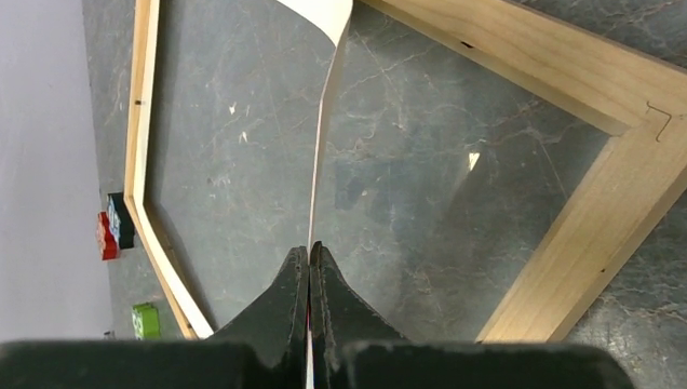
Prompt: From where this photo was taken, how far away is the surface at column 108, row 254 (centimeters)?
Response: 65.2cm

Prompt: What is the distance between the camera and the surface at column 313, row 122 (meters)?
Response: 0.245m

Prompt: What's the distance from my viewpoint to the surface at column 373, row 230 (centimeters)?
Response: 21.7cm

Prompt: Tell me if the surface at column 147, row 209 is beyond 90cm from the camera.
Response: no

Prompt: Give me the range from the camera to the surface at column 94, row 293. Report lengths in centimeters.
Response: 79.5cm

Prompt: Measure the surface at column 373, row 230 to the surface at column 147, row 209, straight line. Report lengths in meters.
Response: 0.361m

